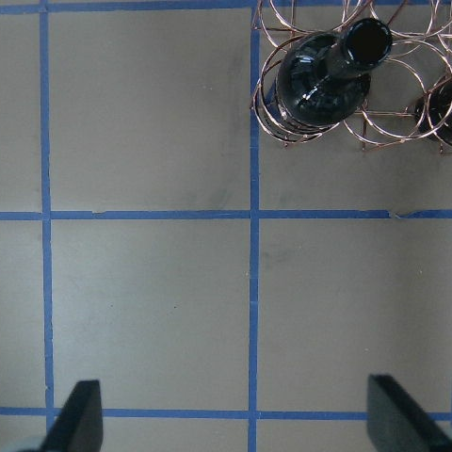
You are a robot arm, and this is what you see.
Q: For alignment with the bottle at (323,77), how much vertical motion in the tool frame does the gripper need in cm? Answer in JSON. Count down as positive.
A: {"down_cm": -15.0}
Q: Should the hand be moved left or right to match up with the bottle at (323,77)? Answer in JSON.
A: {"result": "right"}
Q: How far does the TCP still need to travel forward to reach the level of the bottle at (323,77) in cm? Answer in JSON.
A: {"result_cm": 16.5}
